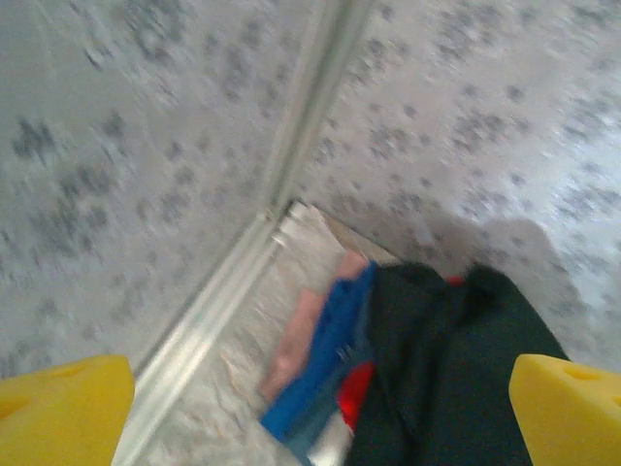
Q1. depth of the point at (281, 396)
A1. Somewhere near 362 mm.

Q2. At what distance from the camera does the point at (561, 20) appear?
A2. Close to 240 mm.

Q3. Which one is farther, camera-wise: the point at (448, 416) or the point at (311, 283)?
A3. That would be the point at (311, 283).

